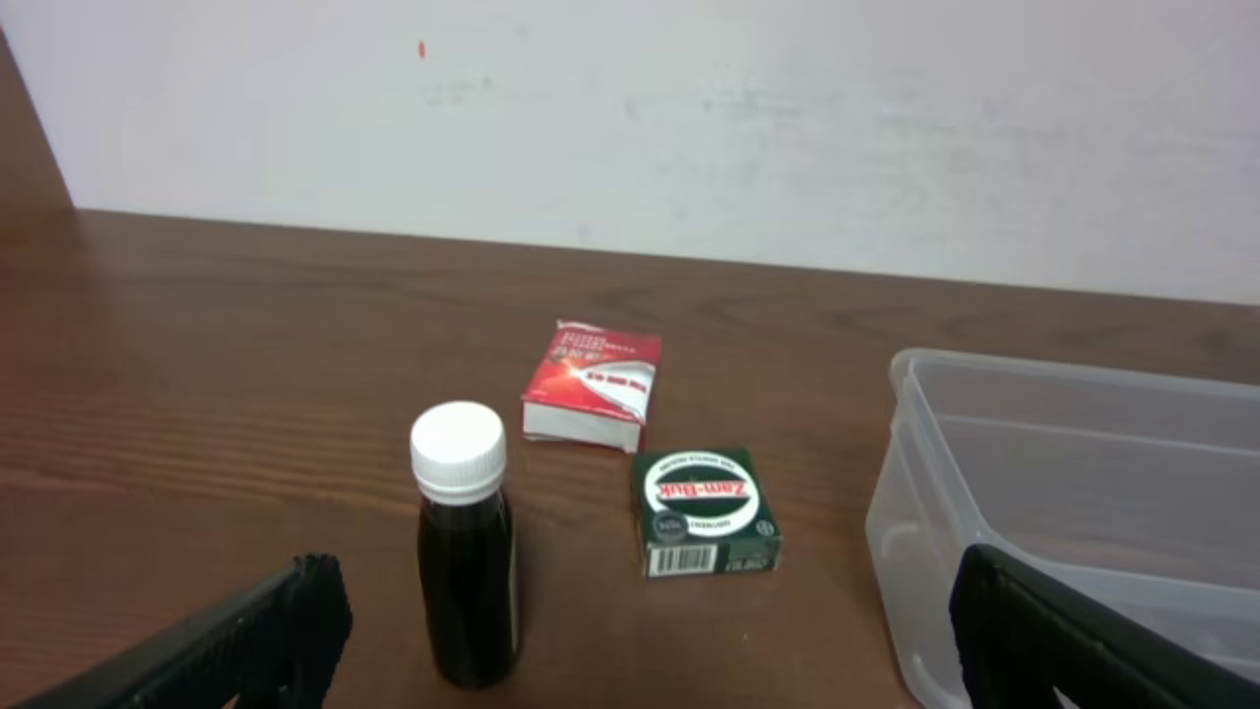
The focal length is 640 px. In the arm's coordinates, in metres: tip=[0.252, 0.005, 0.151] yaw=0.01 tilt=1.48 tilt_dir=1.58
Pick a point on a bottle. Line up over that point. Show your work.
Bottle: at (465, 540)
Spot straight below the gripper: below the image
Error right in the image: about -0.046 m
Error up in the image: about 0.082 m
Image right, in the arm's axes = (cos(yaw), sin(yaw)) = (cos(0.01), sin(0.01)) = (1.000, 0.010)
Image up, in the arm's axes = (-sin(yaw), cos(yaw)) = (-0.010, 1.000)
Move = error right * image right + error up * image up = -0.046 * (1.000, 0.010) + 0.082 * (-0.010, 1.000) = (-0.047, 0.082) m
Goal = tip + move = (0.252, 0.005) + (-0.047, 0.082) = (0.205, 0.087) m
Distance to move = sqrt((-0.047)^2 + 0.082^2) = 0.095 m
Lined up before moving (within 0.02 m)? 0.095 >= 0.02, so no
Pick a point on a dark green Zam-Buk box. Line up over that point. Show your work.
Dark green Zam-Buk box: at (705, 520)
Spot straight below the gripper: below the image
Error right in the image: about 0.045 m
Error up in the image: about 0.150 m
Image right, in the arm's axes = (cos(yaw), sin(yaw)) = (cos(0.01), sin(0.01)) = (1.000, 0.010)
Image up, in the arm's axes = (-sin(yaw), cos(yaw)) = (-0.010, 1.000)
Move = error right * image right + error up * image up = 0.045 * (1.000, 0.010) + 0.150 * (-0.010, 1.000) = (0.043, 0.150) m
Goal = tip + move = (0.252, 0.005) + (0.043, 0.150) = (0.295, 0.155) m
Distance to move = sqrt(0.043^2 + 0.150^2) = 0.156 m
Lined up before moving (within 0.02 m)? 0.156 >= 0.02, so no
